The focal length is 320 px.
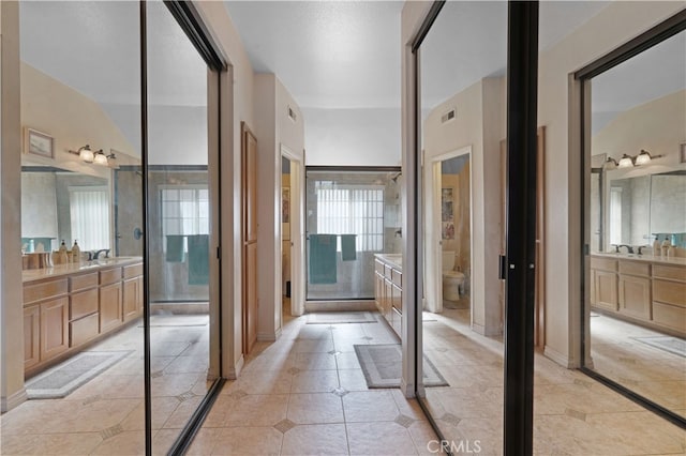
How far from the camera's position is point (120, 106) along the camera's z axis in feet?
4.06

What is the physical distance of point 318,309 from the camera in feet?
15.6

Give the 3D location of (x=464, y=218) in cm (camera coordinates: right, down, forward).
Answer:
(64, -5, 170)

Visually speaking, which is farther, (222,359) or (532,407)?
(222,359)

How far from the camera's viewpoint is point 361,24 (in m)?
2.52

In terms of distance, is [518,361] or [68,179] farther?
[518,361]

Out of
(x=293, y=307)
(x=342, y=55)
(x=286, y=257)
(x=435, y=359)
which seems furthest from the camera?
(x=286, y=257)

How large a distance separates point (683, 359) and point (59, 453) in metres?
1.62

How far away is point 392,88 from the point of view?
3.68 metres

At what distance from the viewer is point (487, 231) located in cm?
149

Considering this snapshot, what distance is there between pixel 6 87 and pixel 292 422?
2012mm

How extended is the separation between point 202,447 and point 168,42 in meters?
2.19

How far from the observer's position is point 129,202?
1.31 metres

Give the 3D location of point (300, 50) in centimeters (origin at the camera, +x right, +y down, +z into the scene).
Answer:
(-38, -161, 292)

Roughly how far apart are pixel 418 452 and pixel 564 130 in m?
1.69

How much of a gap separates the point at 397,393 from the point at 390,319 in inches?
54.0

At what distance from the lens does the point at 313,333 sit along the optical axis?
3.72 metres

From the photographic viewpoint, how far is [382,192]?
516 centimetres

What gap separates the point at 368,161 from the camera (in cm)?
504

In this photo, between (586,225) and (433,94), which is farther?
(433,94)

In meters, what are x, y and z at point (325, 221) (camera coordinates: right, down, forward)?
(-0.28, -0.11, 5.06)

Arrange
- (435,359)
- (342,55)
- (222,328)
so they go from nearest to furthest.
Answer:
(435,359) < (222,328) < (342,55)

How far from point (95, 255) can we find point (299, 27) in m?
2.31
